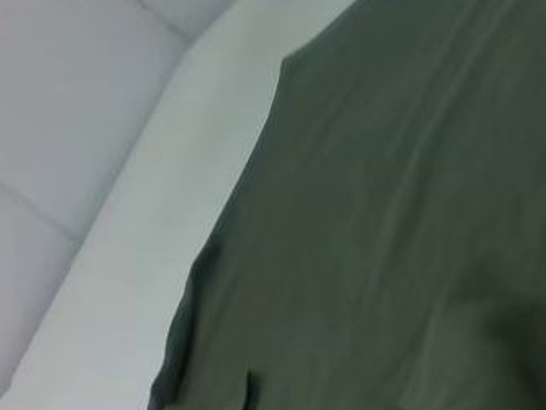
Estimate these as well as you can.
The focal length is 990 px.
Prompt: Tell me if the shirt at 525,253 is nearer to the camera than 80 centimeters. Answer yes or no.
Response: yes

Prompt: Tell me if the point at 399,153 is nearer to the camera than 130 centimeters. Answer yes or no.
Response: yes

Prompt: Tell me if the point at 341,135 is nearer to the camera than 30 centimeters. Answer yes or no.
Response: no

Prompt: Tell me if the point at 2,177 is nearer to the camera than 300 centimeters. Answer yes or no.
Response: yes

